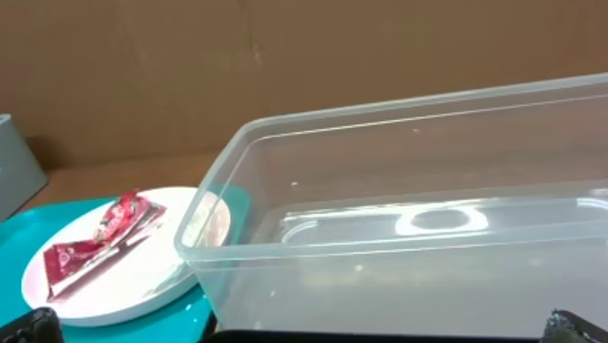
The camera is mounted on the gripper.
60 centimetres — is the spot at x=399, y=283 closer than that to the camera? yes
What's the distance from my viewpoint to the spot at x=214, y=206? 33.5 centimetres
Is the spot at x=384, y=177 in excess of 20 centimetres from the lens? yes
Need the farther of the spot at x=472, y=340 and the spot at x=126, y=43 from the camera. the spot at x=126, y=43
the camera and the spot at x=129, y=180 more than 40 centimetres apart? yes
